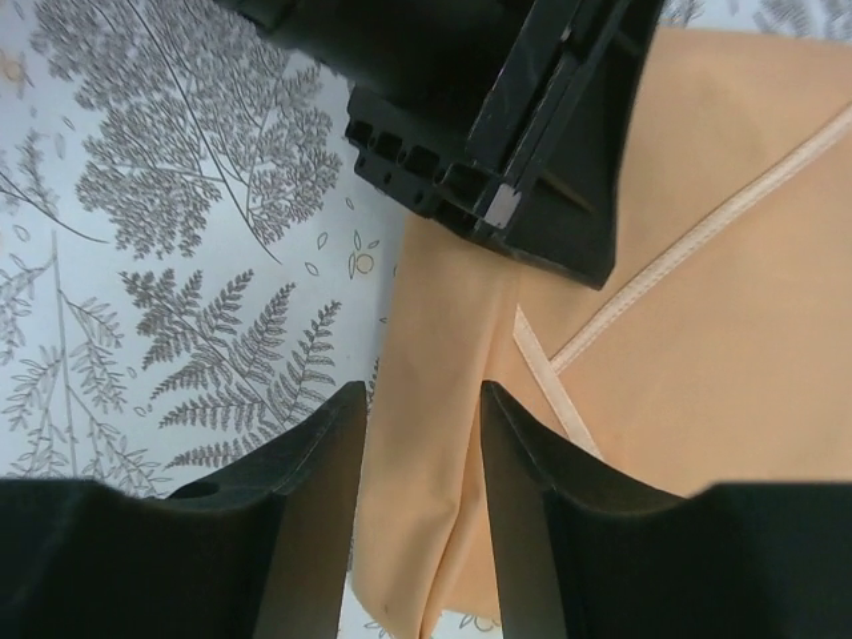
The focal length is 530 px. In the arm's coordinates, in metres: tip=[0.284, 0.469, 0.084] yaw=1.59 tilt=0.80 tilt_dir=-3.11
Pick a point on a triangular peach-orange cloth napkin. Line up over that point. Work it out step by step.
Triangular peach-orange cloth napkin: pixel (699, 372)
Spot straight below the gripper: (424, 366)
Offset right in the image ≈ 0.114 m
Offset up in the image ≈ -0.004 m
Image right, in the arm's axes = (cos(yaw), sin(yaw)) = (cos(1.59), sin(1.59)) = (-0.019, 1.000)
Image up, in the arm's axes = (-sin(yaw), cos(yaw)) = (-1.000, -0.019)
Move = offset right * image right + offset up * image up = 0.114 * (-0.019, 1.000) + (-0.004) * (-1.000, -0.019) = (0.002, 0.114) m
Target = tip + move = (0.284, 0.469) + (0.002, 0.114) = (0.286, 0.583) m
Length of the move = sqrt(0.002^2 + 0.114^2) = 0.114 m
Lined up before moving (within 0.02 m)? 0.114 >= 0.02, so no
